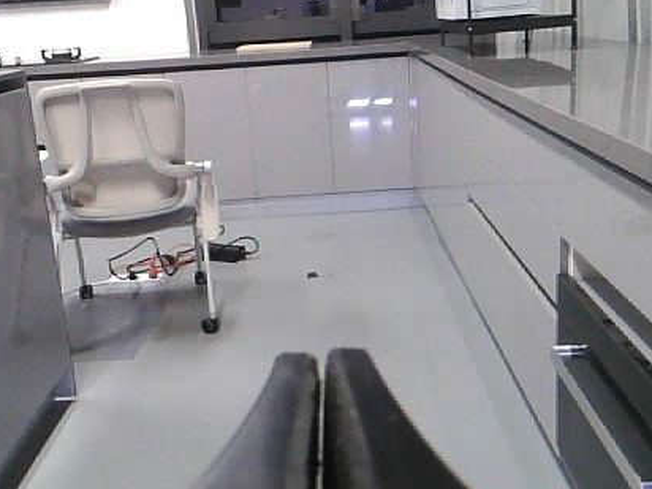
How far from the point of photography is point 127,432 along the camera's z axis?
6.746 feet

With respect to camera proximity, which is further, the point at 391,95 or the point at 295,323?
the point at 391,95

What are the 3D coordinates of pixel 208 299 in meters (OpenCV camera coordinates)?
(-0.408, 0.191, 2.722)

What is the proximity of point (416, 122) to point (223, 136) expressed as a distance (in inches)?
39.28

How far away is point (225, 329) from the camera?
2695 millimetres

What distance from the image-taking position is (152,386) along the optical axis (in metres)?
2.302

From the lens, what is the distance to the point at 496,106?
190.1 cm

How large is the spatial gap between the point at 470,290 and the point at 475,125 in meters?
0.662

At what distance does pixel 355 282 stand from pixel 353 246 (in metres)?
0.495

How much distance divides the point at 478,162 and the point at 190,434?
1087 millimetres

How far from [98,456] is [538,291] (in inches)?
44.23

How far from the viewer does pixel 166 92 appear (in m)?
2.486

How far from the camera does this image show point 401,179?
4.086 m

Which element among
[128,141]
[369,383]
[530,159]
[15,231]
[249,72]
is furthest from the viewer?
[249,72]

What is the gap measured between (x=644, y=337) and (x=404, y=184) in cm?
303.0

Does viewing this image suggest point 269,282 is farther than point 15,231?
Yes

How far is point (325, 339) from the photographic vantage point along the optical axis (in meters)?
2.557

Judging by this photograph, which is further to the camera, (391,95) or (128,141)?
(391,95)

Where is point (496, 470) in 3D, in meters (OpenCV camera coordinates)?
(0.378, 0.502, 1.777)

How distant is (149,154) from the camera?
2.538m

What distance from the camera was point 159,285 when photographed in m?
3.195

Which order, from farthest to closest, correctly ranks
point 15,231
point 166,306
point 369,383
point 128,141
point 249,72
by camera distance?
point 249,72, point 166,306, point 128,141, point 15,231, point 369,383

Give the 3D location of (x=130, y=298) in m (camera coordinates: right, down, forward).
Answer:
(-0.761, 0.208, 3.066)
